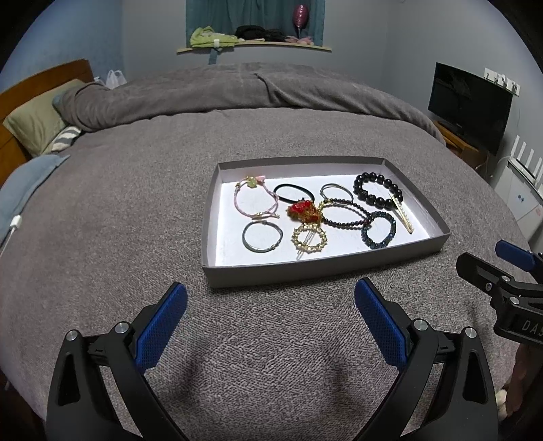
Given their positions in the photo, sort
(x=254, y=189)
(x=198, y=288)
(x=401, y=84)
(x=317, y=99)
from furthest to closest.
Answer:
1. (x=401, y=84)
2. (x=317, y=99)
3. (x=254, y=189)
4. (x=198, y=288)

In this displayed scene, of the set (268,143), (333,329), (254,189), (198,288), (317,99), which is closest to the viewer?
(333,329)

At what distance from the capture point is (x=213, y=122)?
55.4cm

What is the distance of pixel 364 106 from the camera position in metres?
0.65

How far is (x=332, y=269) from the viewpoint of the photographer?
0.608 feet

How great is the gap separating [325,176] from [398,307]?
0.28 metres

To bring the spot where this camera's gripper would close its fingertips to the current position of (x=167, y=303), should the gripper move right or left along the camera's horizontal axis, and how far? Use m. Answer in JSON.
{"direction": "left", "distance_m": 0.049}

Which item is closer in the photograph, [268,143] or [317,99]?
[268,143]

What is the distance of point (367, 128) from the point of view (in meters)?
0.54

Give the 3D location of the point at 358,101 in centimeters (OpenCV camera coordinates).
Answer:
(32.9, -46.8, 64.8)

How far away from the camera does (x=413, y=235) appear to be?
238mm

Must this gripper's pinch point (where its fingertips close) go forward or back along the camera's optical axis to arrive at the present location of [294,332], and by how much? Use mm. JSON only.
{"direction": "forward", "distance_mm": 28}

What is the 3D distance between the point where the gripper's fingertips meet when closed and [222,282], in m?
0.07

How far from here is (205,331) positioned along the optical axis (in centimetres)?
15.7

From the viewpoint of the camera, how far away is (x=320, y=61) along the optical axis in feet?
5.64

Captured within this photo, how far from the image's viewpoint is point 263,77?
2.121 feet

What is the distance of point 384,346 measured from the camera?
0.227 feet

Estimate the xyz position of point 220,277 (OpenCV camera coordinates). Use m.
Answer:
(-0.045, 0.047, 0.174)

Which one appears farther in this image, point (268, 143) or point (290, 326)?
point (268, 143)

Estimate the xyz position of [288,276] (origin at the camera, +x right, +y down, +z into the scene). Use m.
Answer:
(0.015, 0.048, 0.184)

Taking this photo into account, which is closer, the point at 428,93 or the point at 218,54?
the point at 428,93

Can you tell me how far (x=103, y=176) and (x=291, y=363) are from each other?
1.676 feet

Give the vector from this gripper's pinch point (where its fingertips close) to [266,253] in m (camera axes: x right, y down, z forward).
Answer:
(-0.005, -0.003, 0.091)

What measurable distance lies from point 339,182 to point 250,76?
2.146 ft

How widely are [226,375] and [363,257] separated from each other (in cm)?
15.7

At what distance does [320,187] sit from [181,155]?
29.9 cm

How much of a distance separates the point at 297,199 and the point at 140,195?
0.26 metres
